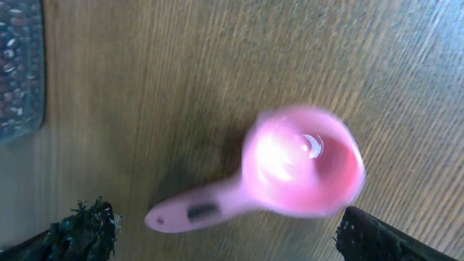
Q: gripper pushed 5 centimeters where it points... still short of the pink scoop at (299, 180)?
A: nope
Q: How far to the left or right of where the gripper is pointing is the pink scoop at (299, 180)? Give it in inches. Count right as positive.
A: +1.3
